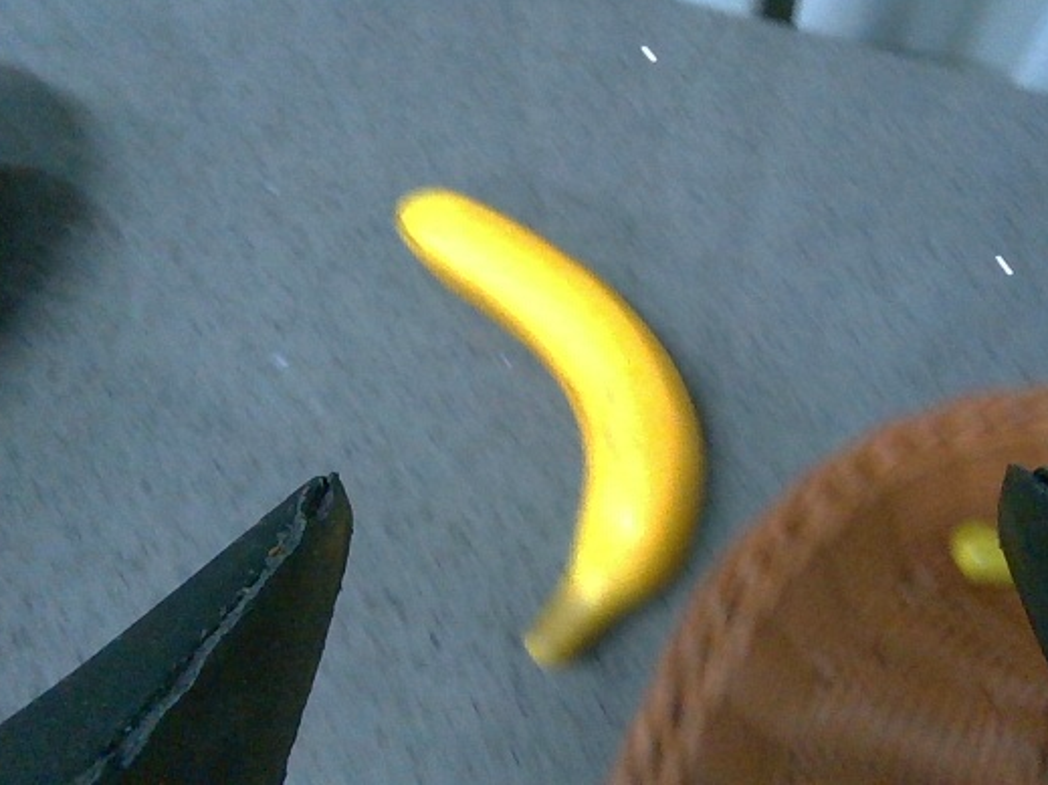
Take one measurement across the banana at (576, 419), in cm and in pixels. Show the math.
Physical size ≈ 14.4 cm
Edge pixels: (516, 222), (634, 608)
Size in pixels = √((634 − 516)² + (608 − 222)²) = 404 px
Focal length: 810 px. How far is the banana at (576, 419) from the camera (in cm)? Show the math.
Distance = focal length × physical size / size in pixels = 810 × 14.4 / 404 = 28.9 cm
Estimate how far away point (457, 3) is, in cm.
43.5
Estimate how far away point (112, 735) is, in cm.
6.3
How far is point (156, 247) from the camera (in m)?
0.355
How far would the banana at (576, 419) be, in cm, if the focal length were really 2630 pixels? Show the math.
Distance = focal length × physical size / size in pixels = 2630 × 14.4 / 404 = 93.7 cm
